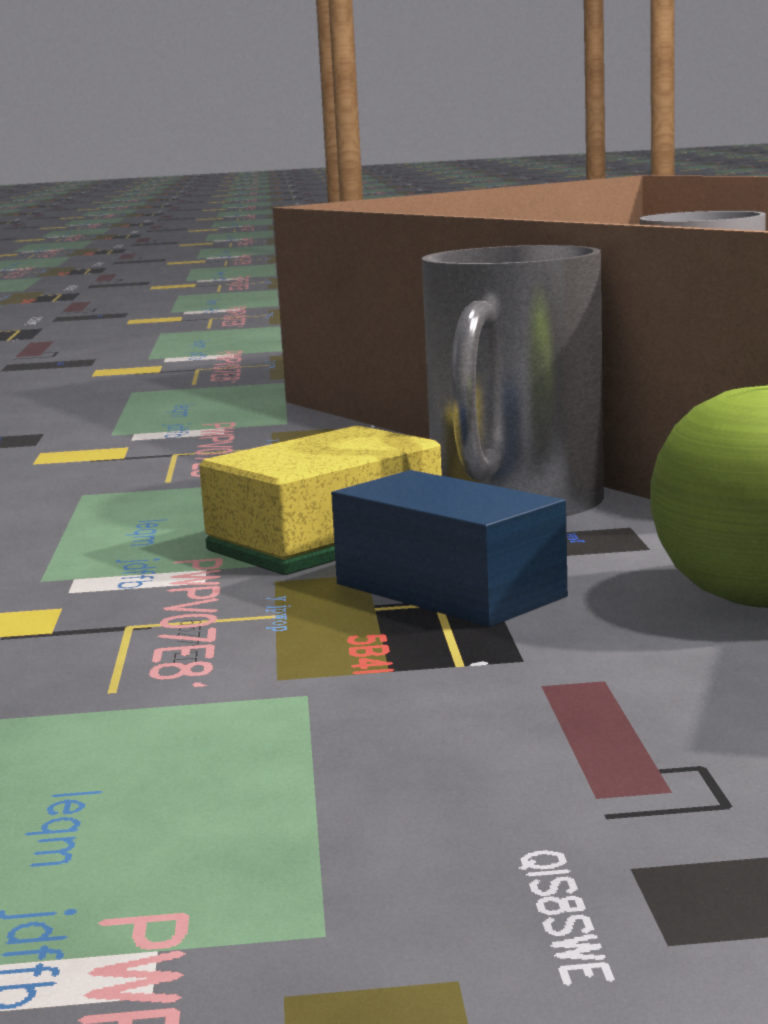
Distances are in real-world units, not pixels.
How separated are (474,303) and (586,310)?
5.5cm

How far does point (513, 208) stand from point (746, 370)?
42.6 centimetres

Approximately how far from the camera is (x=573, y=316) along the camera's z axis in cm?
62.6

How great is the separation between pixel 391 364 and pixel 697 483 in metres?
0.36

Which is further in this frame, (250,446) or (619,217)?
(619,217)

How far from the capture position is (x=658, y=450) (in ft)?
2.15

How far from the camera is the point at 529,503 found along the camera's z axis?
52.7 cm

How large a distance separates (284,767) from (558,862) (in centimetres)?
9.1

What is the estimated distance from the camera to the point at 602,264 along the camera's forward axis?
663mm

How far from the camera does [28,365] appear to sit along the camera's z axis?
113.6 centimetres

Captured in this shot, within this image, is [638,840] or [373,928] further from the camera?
[638,840]

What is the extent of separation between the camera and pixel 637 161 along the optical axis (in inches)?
166.90

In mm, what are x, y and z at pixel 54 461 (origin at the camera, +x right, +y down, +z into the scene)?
(-177, -27, 803)

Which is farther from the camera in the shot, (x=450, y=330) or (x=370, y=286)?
(x=370, y=286)

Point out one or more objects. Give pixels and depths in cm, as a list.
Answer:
- block (451, 545): 51.7 cm

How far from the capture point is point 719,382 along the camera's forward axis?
61.6 centimetres

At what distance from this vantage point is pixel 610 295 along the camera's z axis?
663mm

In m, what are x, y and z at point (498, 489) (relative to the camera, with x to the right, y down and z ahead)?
(0.042, -0.008, 0.549)
